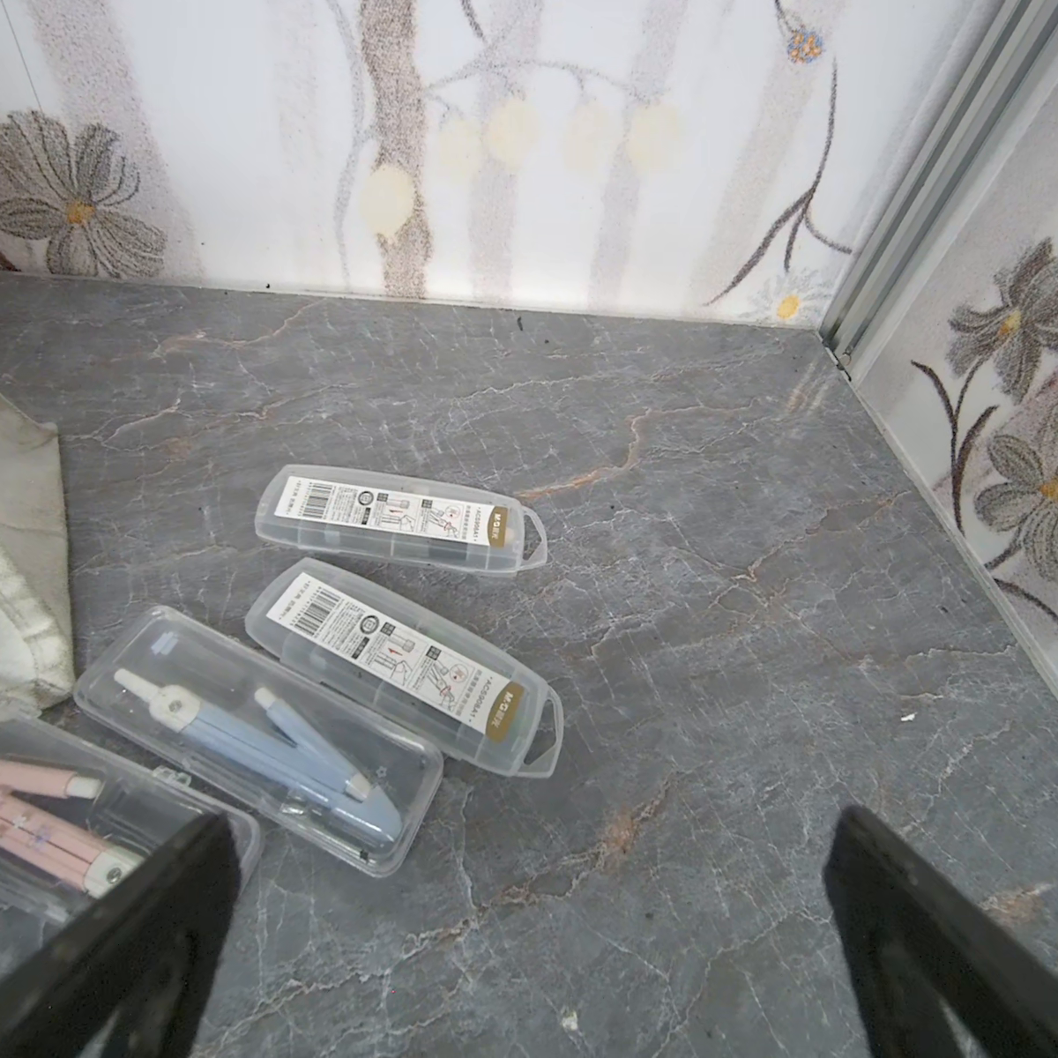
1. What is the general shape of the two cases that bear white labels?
They are elongated with rounded corners, and each has a loop at one end.
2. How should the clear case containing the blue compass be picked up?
It should be gripped gently by its outer sides and kept level, so that the lid stays shut and the plastic does not crack.
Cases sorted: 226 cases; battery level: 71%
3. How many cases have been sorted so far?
A total of 226 cases have been sorted so far.
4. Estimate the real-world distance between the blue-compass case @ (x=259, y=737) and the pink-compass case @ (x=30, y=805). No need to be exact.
0.07 m
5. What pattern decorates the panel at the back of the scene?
The back panel is decorated with a printed design of flowers, trunks and branches.
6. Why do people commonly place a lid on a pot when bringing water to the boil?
A lid traps heat and steam, so the water boils sooner.
